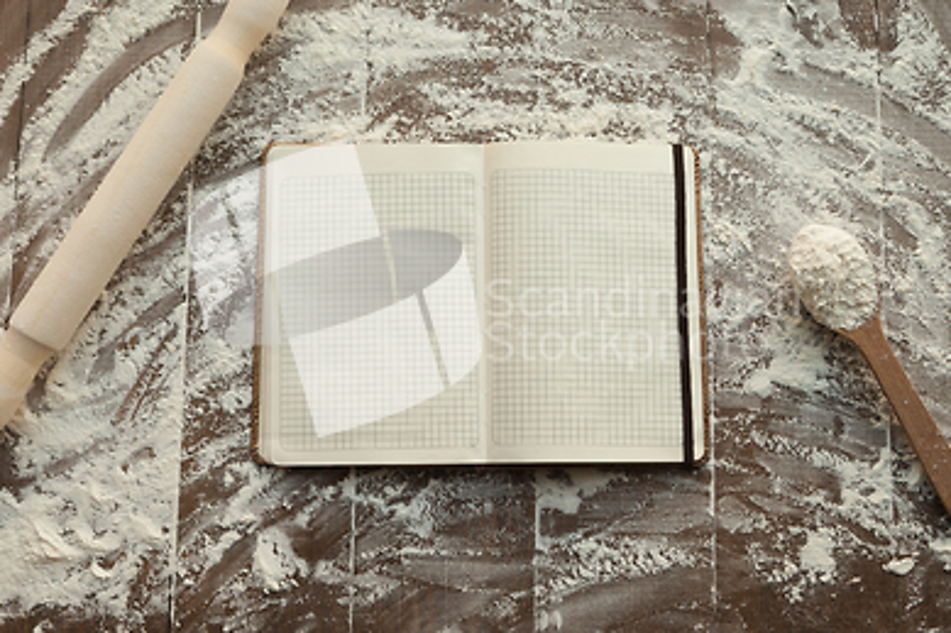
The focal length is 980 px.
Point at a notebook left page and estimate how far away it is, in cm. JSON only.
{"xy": [370, 306], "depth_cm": 63.8}
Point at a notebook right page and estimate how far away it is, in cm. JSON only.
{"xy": [583, 304], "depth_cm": 63.6}
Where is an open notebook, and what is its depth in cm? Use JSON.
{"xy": [480, 304], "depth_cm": 63.8}
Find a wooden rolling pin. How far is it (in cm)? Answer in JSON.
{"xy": [123, 206], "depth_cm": 62.3}
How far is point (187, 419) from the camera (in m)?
0.647
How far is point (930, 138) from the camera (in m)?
0.675
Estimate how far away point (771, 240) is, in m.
0.662
